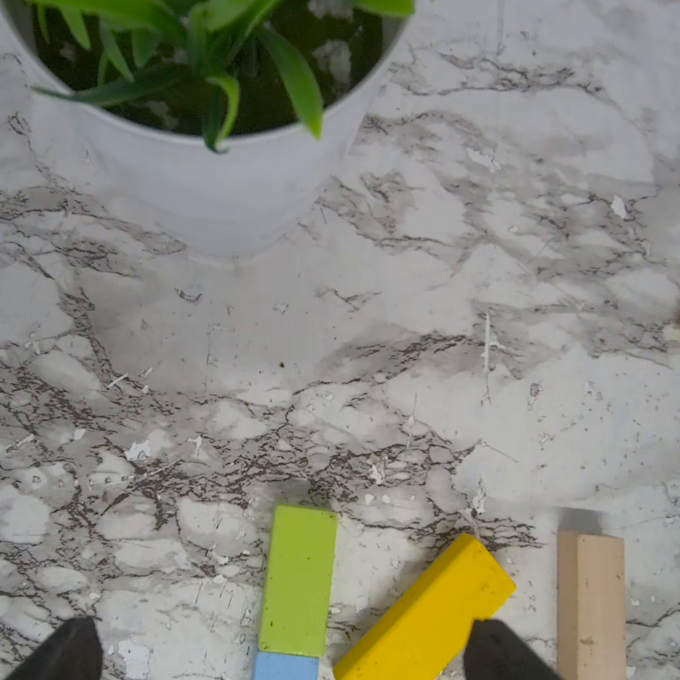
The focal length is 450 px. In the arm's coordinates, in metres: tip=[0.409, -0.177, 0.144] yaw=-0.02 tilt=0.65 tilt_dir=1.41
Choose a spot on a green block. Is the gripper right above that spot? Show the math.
Green block: at (298, 581)
Going straight down, the gripper lands at: (251, 541)
Gap right in the image ≈ 0.021 m
Gap up in the image ≈ -0.015 m
Image right, in the arm's axes = (cos(yaw), sin(yaw)) = (cos(-0.02), sin(-0.02)) = (1.000, -0.020)
Image up, in the arm's axes = (-sin(yaw), cos(yaw)) = (0.020, 1.000)
Move = gap right × image right + gap up × image up = 0.021 × (1.000, -0.020) + (-0.015) × (0.020, 1.000) = (0.021, -0.015) m
New position = tip + move = (0.409, -0.177) + (0.021, -0.015) = (0.430, -0.192) m
Distance to move = √(0.021² + (-0.015)²) = 0.026 m
Lined up (within 0.02 m)? 0.026 ≥ 0.02, so no
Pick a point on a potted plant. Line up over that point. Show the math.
Potted plant: at (220, 180)
Going straight down, the gripper lands at: (251, 541)
Gap right in the image ≈ -0.014 m
Gap up in the image ≈ 0.117 m
Image right, in the arm's axes = (cos(yaw), sin(yaw)) = (cos(-0.02), sin(-0.02)) = (1.000, -0.020)
Image up, in the arm's axes = (-sin(yaw), cos(yaw)) = (0.020, 1.000)
Move = gap right × image right + gap up × image up = -0.014 × (1.000, -0.020) + 0.117 × (0.020, 1.000) = (-0.012, 0.117) m
New position = tip + move = (0.409, -0.177) + (-0.012, 0.117) = (0.397, -0.060) m
Distance to move = √((-0.012)² + 0.117²) = 0.118 m
Lined up already (within 0.02 m)? 0.118 ≥ 0.02, so no
